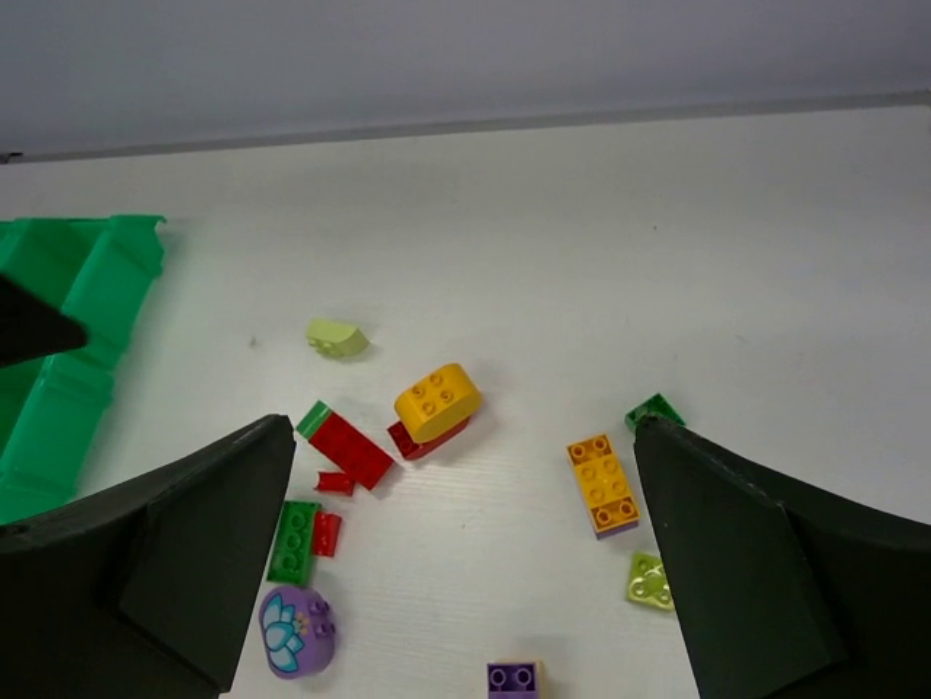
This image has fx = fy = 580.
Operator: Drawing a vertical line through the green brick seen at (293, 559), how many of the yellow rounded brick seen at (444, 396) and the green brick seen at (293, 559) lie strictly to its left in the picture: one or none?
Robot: none
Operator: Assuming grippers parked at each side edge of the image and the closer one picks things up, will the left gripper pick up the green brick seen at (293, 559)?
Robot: yes
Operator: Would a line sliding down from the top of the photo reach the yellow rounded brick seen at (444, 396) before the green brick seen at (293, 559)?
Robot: yes
